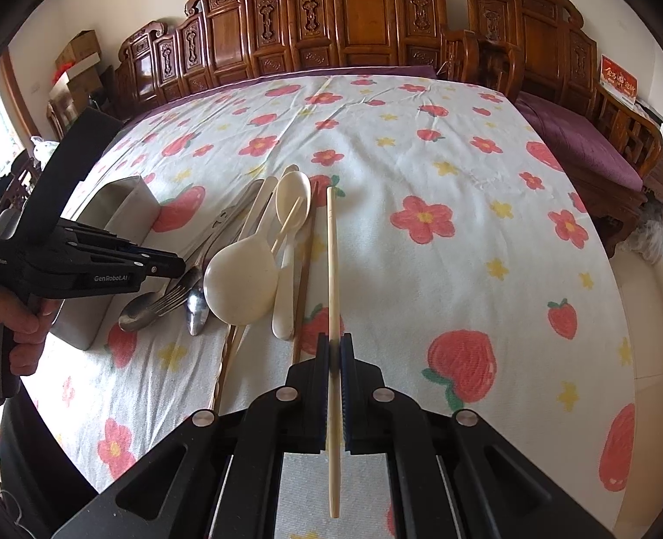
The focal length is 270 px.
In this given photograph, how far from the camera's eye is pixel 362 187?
0.247 m

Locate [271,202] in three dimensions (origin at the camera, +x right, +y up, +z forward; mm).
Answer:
(-57, 63, 244)

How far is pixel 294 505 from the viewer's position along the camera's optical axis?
10.9 centimetres

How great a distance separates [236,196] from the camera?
0.267 m

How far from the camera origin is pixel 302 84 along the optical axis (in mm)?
487

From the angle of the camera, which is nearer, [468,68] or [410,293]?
[410,293]

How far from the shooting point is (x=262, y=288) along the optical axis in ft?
0.573

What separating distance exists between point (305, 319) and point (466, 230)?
15.1 cm

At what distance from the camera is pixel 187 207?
0.271 metres

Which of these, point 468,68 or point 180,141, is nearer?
point 180,141

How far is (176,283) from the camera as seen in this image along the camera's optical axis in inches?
8.20

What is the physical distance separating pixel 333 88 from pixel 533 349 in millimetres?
534

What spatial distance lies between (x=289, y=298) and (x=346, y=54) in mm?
1219

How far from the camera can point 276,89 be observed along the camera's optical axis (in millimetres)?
486

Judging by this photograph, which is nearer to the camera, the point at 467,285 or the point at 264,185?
the point at 467,285

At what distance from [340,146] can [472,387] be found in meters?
0.284

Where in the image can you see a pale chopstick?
(332,253)

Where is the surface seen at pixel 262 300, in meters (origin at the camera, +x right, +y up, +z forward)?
(-0.046, -0.020, 0.174)
